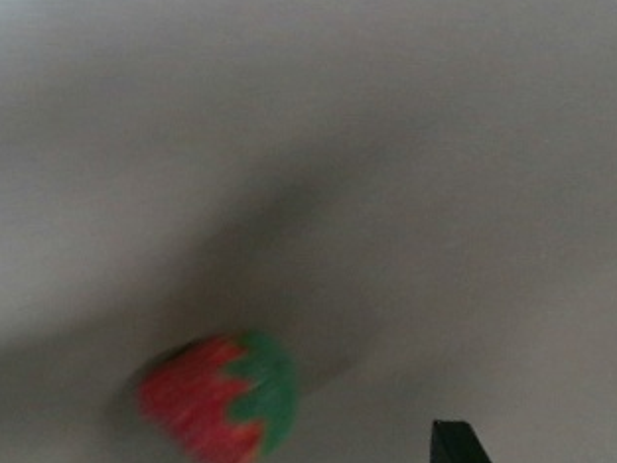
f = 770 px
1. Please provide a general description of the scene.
A red strawberry with a green leafy top, possibly a toy, lies on a plain greyish surface near the bottom of the image. Soft shadows fall across the surface, and a small black object is partly visible at the lower edge. The picture is dim and slightly blurred.
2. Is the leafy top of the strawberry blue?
No, it is green.
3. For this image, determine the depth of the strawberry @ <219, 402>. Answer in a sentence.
Measured from the camera, the strawberry @ <219, 402> is 0.18 m away.
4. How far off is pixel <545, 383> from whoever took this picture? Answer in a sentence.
Pixel <545, 383> lies at roughly 0.23 m from the camera.
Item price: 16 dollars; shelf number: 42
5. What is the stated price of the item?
16 dollars.
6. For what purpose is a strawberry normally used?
A strawberry is normally eaten as a fruit.
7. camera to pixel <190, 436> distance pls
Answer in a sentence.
In this image, the depth of pixel <190, 436> is roughly 0.18 m.
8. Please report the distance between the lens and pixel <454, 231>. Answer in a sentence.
As far as I can tell, pixel <454, 231> is 0.21 m from the camera.
